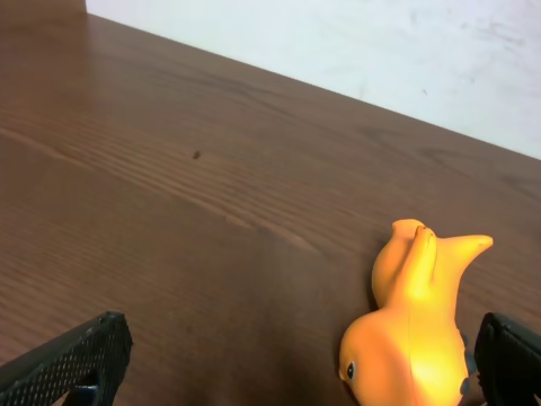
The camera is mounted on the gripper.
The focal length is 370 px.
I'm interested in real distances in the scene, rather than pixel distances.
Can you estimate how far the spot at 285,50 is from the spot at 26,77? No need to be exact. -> 344 millimeters
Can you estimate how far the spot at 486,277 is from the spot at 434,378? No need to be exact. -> 181 millimeters
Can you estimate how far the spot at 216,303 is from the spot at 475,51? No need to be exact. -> 470 millimeters
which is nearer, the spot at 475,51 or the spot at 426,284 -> The spot at 426,284
